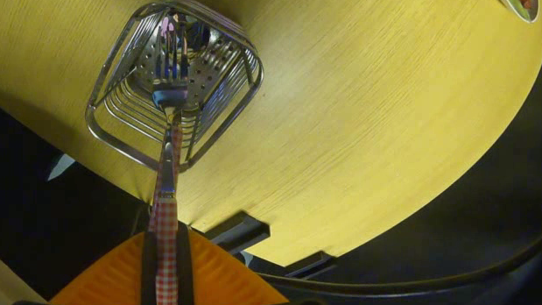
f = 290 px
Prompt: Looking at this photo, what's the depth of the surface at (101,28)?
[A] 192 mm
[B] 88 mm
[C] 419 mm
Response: [A] 192 mm

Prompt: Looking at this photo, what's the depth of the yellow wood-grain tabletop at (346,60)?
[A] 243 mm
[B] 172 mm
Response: [A] 243 mm

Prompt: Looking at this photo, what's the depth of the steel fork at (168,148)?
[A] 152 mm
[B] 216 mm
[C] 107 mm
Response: [A] 152 mm

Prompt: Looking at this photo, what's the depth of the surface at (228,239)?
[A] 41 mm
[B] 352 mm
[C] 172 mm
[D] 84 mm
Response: [B] 352 mm

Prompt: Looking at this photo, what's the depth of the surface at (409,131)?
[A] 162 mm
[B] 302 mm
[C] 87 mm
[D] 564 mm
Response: [B] 302 mm

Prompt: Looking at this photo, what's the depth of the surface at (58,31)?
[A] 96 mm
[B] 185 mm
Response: [B] 185 mm

